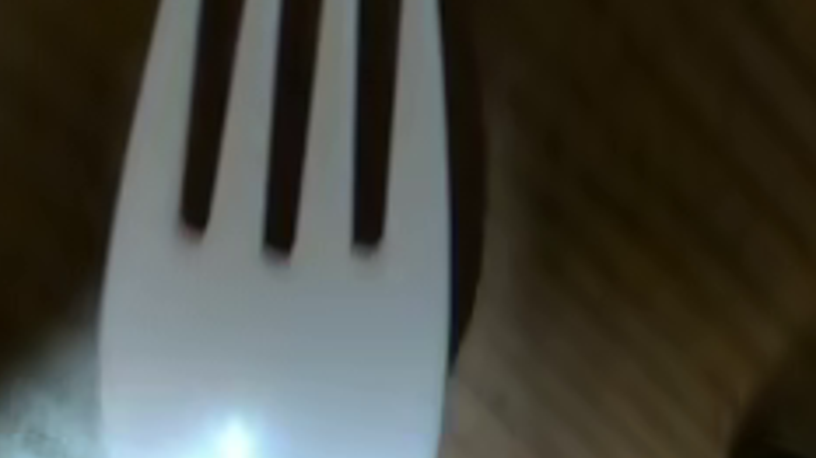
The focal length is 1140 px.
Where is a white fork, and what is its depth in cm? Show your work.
Position in the image: (271, 368)
Endpoints: (102, 306), (445, 324)
Apparent span = sqrt((445 - 102)**2 + (324 - 306)**2) = 343 px
Real span ~ 2.5 cm
Distance from the camera = focal length * real span / apparent span = 1140 * 2.5 / 343 = 8.3 cm
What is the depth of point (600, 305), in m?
0.091
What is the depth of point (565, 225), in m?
0.089
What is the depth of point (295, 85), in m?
0.082
